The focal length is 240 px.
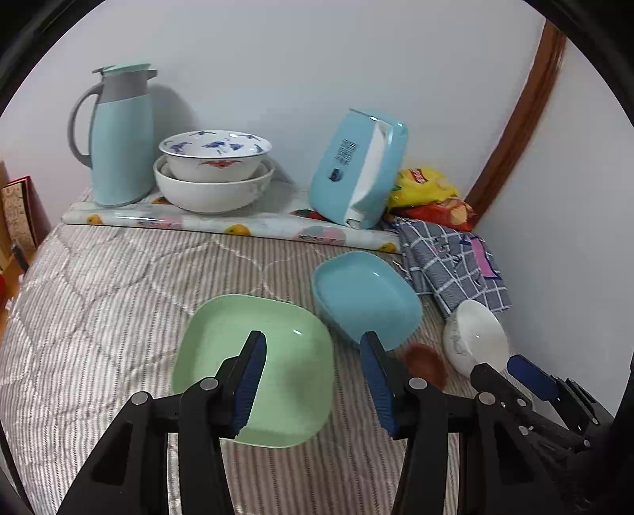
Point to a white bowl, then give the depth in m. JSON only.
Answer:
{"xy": [475, 344], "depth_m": 0.315}

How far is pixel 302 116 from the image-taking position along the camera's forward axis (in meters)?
0.399

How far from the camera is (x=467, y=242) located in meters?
0.413

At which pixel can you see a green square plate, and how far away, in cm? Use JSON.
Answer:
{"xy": [285, 356], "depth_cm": 23.9}

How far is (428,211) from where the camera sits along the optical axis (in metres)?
0.461

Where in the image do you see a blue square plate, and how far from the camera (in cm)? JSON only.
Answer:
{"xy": [364, 305], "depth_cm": 32.1}

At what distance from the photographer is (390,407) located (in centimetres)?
7.1

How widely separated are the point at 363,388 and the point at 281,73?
1.672 ft

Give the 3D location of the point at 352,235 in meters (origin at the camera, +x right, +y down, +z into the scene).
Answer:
(0.063, -0.064, 0.381)

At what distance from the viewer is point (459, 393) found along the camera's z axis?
0.889ft

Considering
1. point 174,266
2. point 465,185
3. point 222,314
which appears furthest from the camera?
point 465,185

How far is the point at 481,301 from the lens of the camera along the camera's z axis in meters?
0.401

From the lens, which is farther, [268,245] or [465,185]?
[465,185]

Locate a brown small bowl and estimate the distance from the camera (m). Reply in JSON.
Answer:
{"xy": [425, 362], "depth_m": 0.270}

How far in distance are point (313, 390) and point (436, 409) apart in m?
0.175

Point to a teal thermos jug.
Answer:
[119, 135]

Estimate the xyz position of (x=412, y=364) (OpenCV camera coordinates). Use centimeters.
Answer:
(12.3, 11.0, 26.9)

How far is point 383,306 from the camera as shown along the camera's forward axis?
1.080ft

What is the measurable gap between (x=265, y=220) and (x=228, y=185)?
0.082 meters

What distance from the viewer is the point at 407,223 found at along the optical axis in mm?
389

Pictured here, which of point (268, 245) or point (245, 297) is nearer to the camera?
point (245, 297)

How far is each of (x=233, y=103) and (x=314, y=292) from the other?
376 mm
